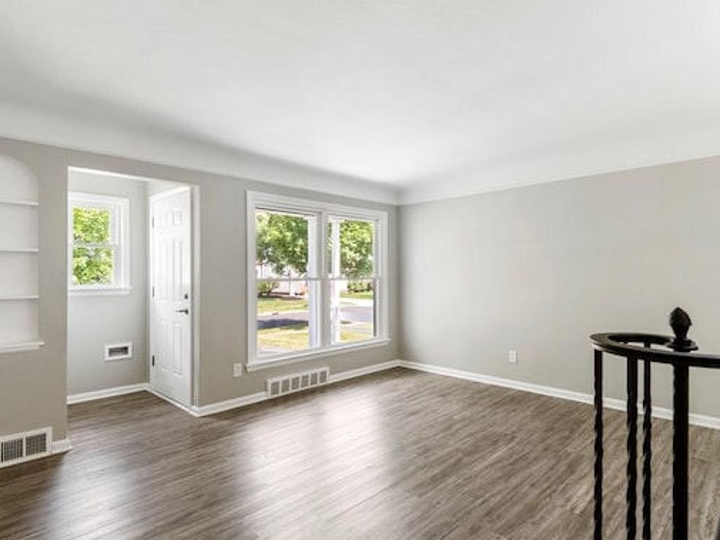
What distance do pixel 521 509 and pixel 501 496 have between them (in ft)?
0.48

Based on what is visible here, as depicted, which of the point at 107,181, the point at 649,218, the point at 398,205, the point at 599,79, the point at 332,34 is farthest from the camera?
the point at 398,205

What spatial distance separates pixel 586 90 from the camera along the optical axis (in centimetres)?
267

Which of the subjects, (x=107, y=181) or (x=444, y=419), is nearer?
(x=444, y=419)

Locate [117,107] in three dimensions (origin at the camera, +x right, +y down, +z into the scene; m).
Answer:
(-1.73, -1.17, 3.07)

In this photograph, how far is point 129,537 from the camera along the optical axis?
7.00 ft

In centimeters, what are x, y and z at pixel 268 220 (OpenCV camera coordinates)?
(-100, -55, 466)

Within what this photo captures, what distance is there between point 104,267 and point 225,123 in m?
2.48

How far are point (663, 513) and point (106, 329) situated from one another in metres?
5.04

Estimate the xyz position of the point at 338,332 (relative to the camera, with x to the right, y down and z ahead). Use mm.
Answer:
(-260, 798, 5333)

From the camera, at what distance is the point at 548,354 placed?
4351mm

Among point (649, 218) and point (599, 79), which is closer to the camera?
point (599, 79)

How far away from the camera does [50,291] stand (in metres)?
3.22

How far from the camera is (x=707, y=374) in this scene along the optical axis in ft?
11.2

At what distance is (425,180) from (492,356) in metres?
2.35

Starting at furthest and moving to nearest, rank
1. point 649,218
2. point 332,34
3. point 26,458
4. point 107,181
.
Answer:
point 107,181 → point 649,218 → point 26,458 → point 332,34

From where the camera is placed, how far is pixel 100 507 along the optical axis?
2406mm

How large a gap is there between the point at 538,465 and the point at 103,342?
438 cm

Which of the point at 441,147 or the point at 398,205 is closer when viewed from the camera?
the point at 441,147

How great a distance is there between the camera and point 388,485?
256cm

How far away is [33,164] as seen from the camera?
10.3 feet

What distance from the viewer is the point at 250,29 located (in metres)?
2.05

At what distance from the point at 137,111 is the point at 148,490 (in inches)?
102
